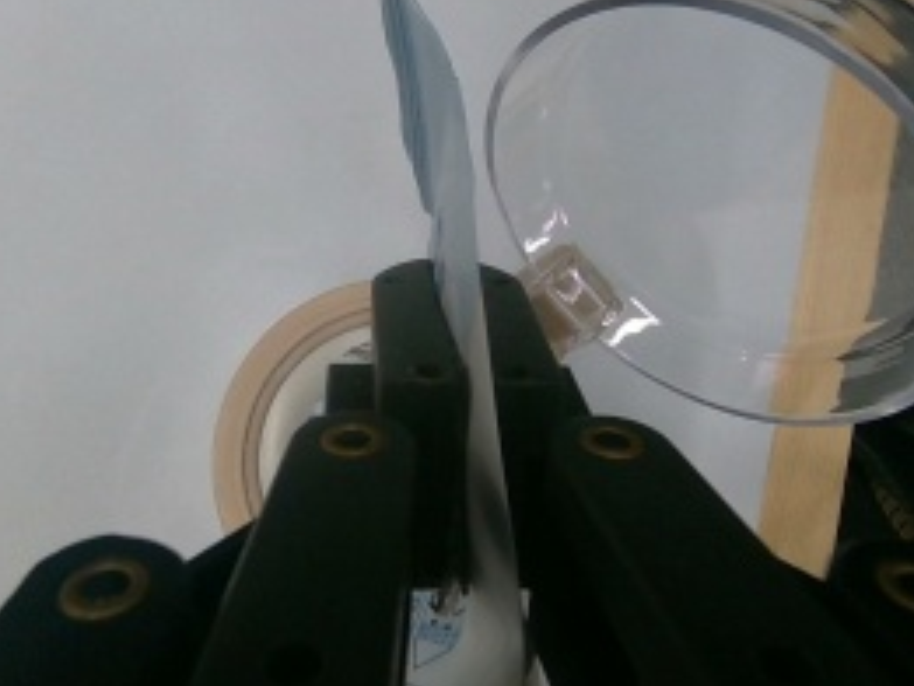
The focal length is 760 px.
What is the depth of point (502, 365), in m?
0.093
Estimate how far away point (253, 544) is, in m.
0.064
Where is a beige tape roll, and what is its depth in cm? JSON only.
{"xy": [271, 397], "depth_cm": 16.3}
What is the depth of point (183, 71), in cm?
26.2
